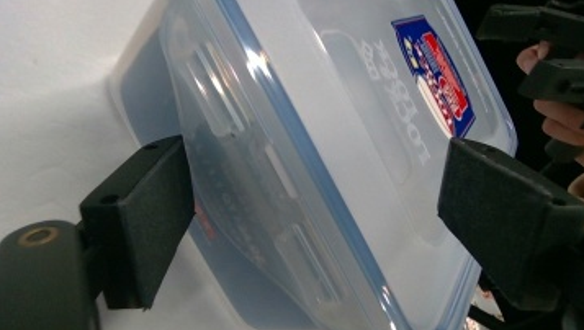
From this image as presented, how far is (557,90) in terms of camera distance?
0.21 meters

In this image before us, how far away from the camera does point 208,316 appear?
0.12 m

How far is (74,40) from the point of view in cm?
12.1

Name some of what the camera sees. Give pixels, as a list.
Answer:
- container [331,136]

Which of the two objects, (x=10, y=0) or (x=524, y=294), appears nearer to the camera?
(x=524, y=294)

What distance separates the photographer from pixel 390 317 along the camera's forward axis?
0.08 m

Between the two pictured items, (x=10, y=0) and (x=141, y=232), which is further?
(x=10, y=0)

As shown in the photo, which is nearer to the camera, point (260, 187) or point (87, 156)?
point (260, 187)

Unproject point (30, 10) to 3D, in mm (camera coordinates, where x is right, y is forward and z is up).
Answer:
(-84, 114, 50)

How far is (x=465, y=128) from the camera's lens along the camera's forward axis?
0.465 feet

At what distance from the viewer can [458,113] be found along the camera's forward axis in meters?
0.14

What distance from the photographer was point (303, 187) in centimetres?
7.5

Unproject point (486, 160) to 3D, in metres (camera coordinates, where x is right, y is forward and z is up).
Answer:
(0.044, 0.079, 0.001)

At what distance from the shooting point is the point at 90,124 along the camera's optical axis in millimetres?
115

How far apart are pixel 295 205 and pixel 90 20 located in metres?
0.11

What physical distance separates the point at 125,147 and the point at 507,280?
11.6 centimetres

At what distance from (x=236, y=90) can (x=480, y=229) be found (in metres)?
0.06
